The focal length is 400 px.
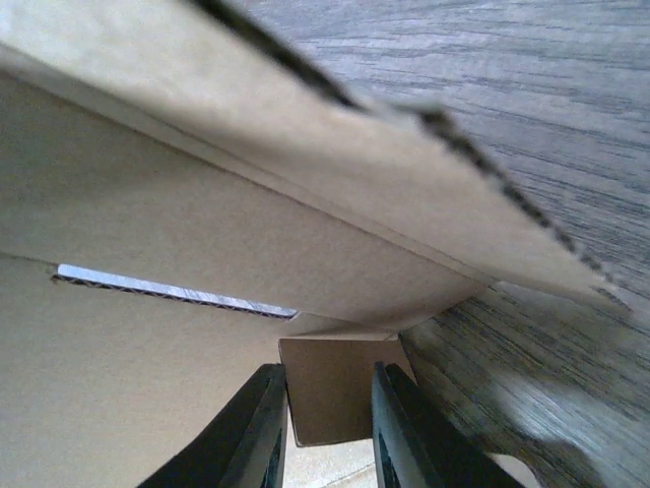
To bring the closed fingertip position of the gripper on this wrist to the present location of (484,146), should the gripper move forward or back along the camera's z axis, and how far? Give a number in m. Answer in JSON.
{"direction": "forward", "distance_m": 0.021}

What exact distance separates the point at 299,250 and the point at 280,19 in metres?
0.22

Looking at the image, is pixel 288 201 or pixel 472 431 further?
pixel 472 431

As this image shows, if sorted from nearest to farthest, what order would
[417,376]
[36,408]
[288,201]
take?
1. [288,201]
2. [36,408]
3. [417,376]

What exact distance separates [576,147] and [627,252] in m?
0.03

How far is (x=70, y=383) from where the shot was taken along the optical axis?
0.08m

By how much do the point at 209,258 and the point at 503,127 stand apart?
0.303 feet

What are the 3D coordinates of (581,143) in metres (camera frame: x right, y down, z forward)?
(0.063, -0.025, 0.096)

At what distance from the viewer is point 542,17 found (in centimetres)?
11.3

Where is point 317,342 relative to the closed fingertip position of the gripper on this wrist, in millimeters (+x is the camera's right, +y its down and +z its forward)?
(-3, -10, 2)

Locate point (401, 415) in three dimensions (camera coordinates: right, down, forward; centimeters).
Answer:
(1.4, 3.1, 7.1)

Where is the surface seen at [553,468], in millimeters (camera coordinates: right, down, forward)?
(49, 47, 83)

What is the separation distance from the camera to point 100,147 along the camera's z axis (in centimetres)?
4.8

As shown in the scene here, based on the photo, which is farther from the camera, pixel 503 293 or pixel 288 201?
pixel 503 293

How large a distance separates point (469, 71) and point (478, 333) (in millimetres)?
83

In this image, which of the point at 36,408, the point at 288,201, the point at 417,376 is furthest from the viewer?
the point at 417,376

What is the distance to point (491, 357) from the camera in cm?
9.8

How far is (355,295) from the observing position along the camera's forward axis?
0.290 ft

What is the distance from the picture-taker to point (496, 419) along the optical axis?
94mm

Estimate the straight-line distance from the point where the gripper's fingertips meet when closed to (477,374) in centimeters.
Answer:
3.8

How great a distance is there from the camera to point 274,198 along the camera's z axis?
0.198 ft

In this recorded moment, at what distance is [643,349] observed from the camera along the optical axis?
0.08m

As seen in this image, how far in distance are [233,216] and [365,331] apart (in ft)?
0.21

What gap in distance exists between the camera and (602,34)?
0.327 ft

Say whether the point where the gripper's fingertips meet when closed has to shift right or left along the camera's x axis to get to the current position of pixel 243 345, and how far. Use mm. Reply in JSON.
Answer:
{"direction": "left", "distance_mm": 20}

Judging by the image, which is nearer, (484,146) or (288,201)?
(288,201)

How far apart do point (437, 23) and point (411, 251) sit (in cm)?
10.7
